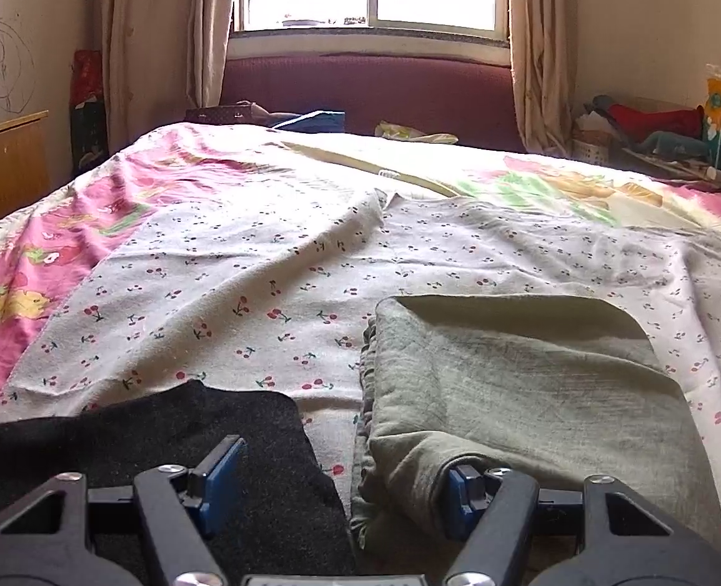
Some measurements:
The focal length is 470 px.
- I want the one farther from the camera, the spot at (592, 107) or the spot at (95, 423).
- the spot at (592, 107)
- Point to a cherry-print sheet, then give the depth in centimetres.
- (230, 292), 33.3cm
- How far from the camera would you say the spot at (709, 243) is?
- approximately 61.8cm
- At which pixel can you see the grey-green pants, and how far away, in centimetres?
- (523, 398), 22.1cm
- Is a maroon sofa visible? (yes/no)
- yes
